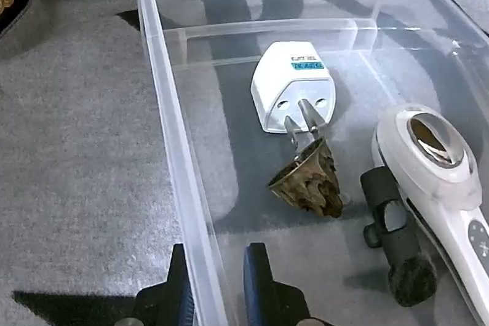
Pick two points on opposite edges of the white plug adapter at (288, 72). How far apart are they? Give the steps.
Physical size ≈ 4.3 cm
Edges: (281, 41), (302, 127)
Size in the image = √((302 − 281)² + (127 − 41)²) = 89 px
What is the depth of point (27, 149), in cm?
18.6
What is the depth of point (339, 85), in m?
0.223
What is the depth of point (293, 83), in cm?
16.5
